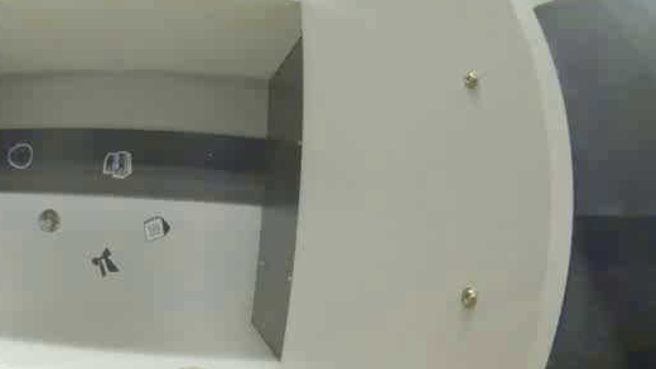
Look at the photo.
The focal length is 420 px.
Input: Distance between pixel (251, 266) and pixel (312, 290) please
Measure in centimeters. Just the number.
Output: 32.1
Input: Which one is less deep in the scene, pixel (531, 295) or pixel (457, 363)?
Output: pixel (531, 295)
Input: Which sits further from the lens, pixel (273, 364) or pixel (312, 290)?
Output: pixel (273, 364)
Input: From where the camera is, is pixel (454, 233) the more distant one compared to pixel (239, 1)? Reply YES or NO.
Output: NO.
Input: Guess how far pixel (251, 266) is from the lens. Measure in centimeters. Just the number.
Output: 60.0
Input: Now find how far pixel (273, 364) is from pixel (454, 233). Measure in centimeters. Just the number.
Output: 32.2
